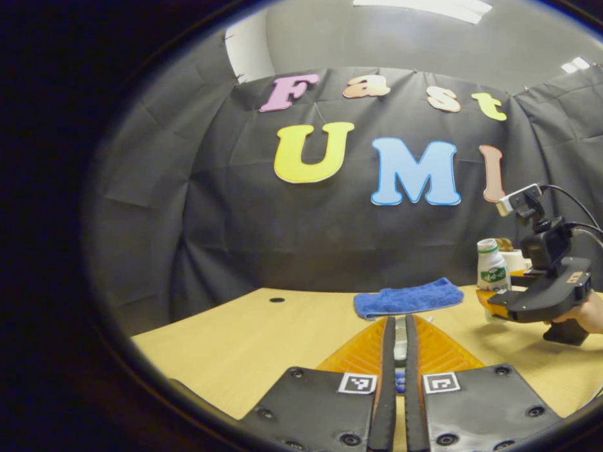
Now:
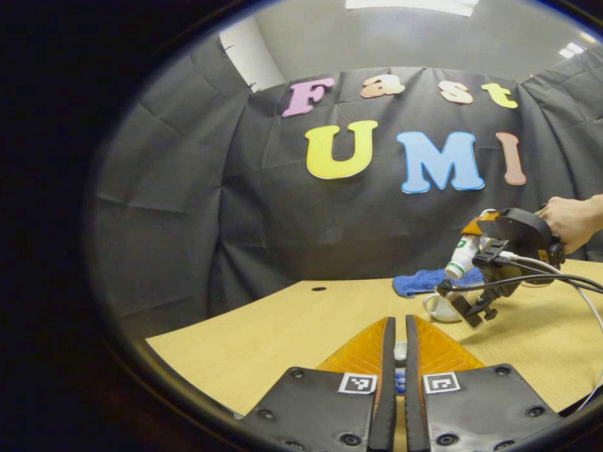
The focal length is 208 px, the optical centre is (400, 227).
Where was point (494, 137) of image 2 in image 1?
[476, 149]
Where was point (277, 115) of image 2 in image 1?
[254, 110]
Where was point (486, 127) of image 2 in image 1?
[470, 138]
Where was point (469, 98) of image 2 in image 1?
[457, 106]
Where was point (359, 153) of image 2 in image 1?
[330, 157]
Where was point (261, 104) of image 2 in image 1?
[242, 97]
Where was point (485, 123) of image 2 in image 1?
[469, 134]
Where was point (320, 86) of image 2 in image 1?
[303, 82]
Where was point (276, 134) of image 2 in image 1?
[249, 130]
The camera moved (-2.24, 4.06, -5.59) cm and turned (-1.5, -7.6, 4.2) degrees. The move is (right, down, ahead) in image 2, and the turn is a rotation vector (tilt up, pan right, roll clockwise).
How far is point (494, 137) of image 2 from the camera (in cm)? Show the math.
Same point in image 1: (476, 149)
Lens distortion: too large to triangulate
Depth ≈ 86.9 cm
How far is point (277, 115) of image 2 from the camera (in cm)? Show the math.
Same point in image 1: (254, 110)
Lens distortion: too large to triangulate
Depth ≈ 77.7 cm
